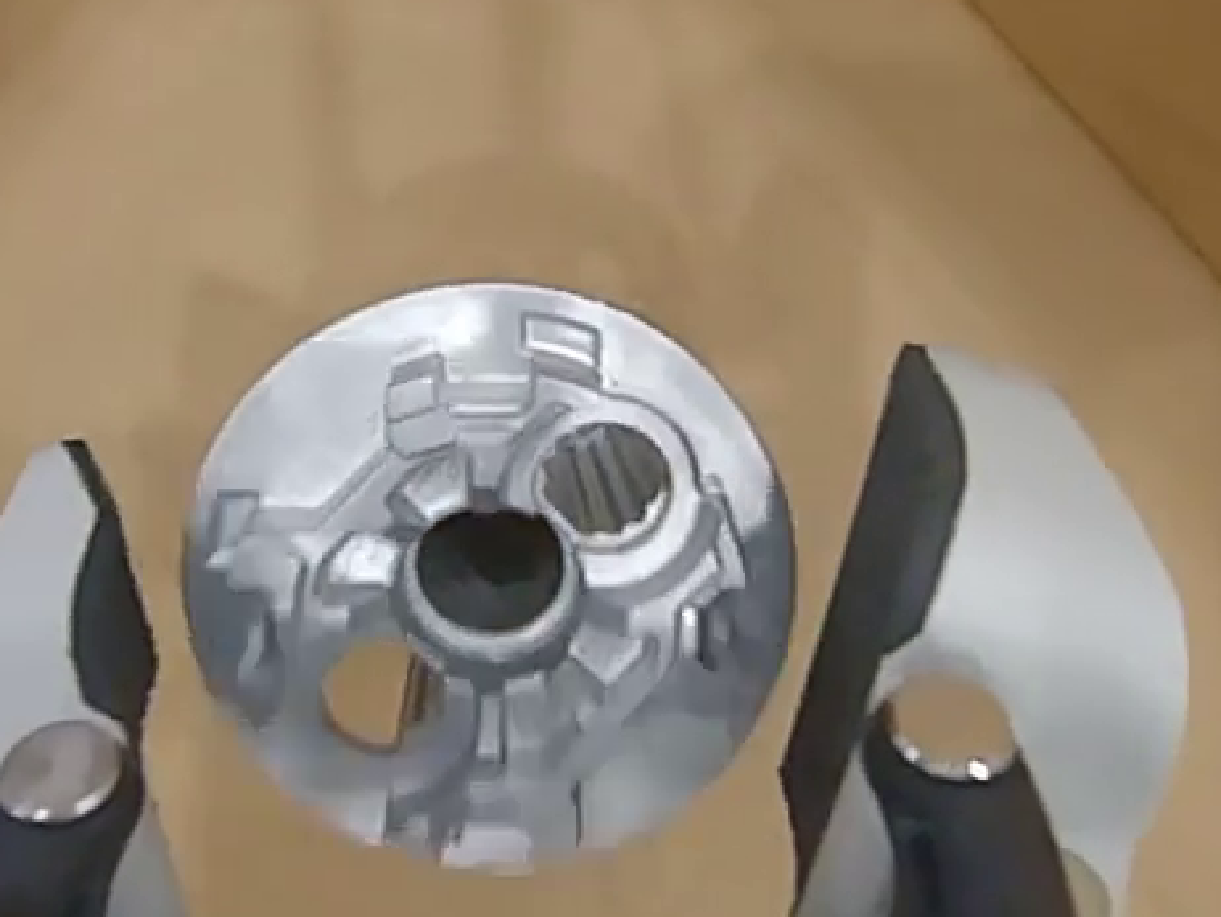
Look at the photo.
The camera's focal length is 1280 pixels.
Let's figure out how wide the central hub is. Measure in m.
0.014 m
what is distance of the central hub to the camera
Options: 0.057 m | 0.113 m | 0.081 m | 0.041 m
0.113 m
